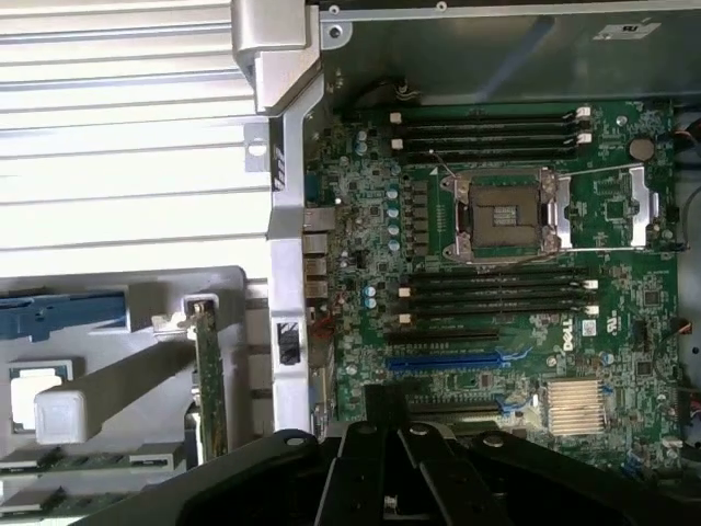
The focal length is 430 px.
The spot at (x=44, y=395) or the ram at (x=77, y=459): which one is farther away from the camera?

The ram at (x=77, y=459)

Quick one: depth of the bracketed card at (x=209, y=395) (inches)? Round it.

12 in

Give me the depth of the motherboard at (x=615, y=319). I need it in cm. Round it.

35 cm

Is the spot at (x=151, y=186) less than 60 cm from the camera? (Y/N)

Y

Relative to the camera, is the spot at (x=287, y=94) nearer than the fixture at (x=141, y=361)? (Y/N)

Y

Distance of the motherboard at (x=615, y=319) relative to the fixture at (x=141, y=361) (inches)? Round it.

15 in

